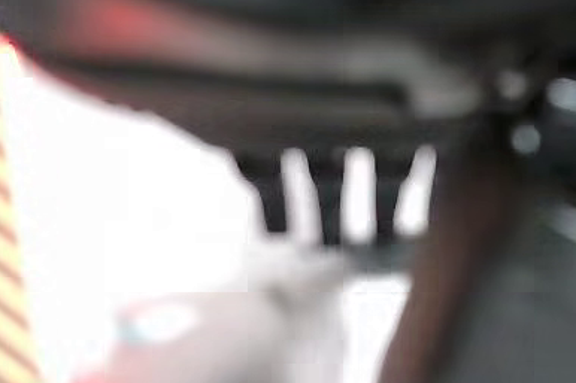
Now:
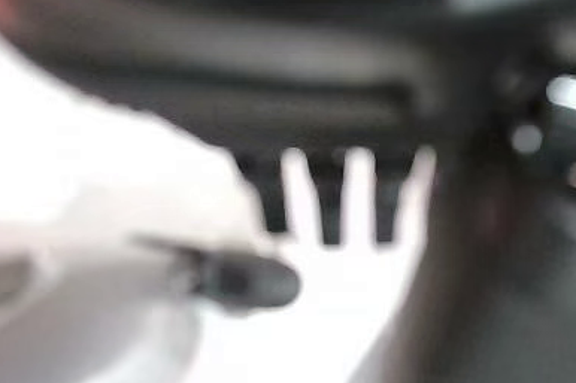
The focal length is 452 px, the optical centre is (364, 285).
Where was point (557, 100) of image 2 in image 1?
on the gripper
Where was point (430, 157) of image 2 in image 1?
on the gripper
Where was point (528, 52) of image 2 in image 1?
on the gripper
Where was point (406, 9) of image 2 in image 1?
on the gripper
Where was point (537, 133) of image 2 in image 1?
on the gripper
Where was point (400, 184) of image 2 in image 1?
on the gripper
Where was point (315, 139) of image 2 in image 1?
on the gripper
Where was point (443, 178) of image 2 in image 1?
on the gripper
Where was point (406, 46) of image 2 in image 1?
on the gripper
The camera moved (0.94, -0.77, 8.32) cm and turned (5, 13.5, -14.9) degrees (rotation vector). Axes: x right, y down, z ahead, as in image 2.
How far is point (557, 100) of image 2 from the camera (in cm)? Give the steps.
In image 1: it moves with the camera, so can't triangulate
Depth by eye ≈ 5.6 cm
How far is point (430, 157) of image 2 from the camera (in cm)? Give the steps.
In image 1: it moves with the camera, so can't triangulate
Depth by eye ≈ 7.0 cm
